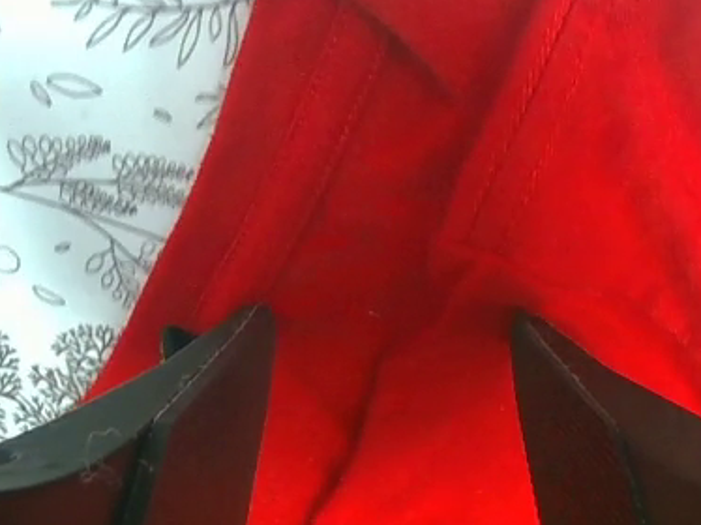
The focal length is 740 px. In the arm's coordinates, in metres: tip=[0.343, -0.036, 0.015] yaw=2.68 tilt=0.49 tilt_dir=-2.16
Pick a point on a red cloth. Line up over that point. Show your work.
Red cloth: pixel (529, 89)
Where the gripper would land: (385, 326)
Offset right in the picture ≈ 0.025 m
Offset up in the picture ≈ 0.049 m
Picture right, in the arm's axes = (cos(yaw), sin(yaw)) = (cos(2.68), sin(2.68)) = (-0.895, 0.445)
Picture up, in the arm's axes = (-sin(yaw), cos(yaw)) = (-0.445, -0.895)
Move = offset right × picture right + offset up × picture up = 0.025 × (-0.895, 0.445) + 0.049 × (-0.445, -0.895) = (-0.044, -0.033) m
New position = tip + move = (0.343, -0.036) + (-0.044, -0.033) = (0.299, -0.069) m
Length of the move = √((-0.044)² + (-0.033)²) = 0.055 m
Lined up before the move (within 0.02 m)? 0.055 ≥ 0.02, so no
